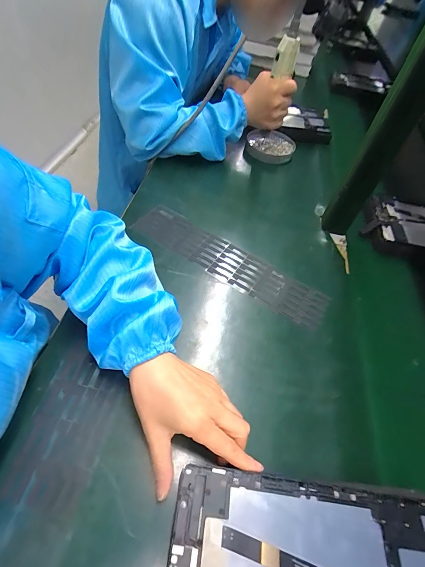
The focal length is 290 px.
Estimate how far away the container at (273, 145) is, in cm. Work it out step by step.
Edges: (245, 147), (296, 147)
Real span ≈ 12.3 cm
Apparent span = 296 - 245 = 51 px
Distance = focal length · real span / apparent span = 290 · 12.3 / 51 = 69.9 cm
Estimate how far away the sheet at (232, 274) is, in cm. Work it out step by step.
Edges: (140, 217), (322, 317)
Real span ≈ 33.5 cm
Apparent span = √((322 - 140)² + (317 - 217)²) = 208 px
Distance = focal length · real span / apparent span = 290 · 33.5 / 208 = 46.7 cm
